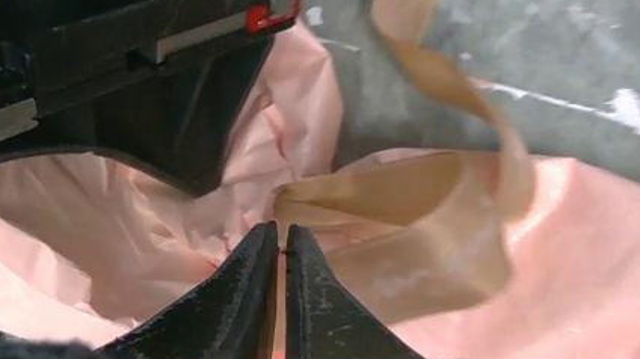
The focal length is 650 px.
Input: Does the tan ribbon appear on the left or right relative to the tool tip? Use a full sentence.
Output: Horizontally, the tan ribbon is offset from the gripper to the right.
Input: Along the tool's pointing axis, how far past the tip is the pink paper at 50,245? Round it. Use a full sentence.
Output: The fingertips would draw even with the pink paper at 50,245 after a forward move of 3 centimeters.
Input: Relative to where the hand is now, is the pink paper at 50,245 left or right? Use a full sentence.
Output: With the gripper as reference, the pink paper at 50,245 sits to the left.
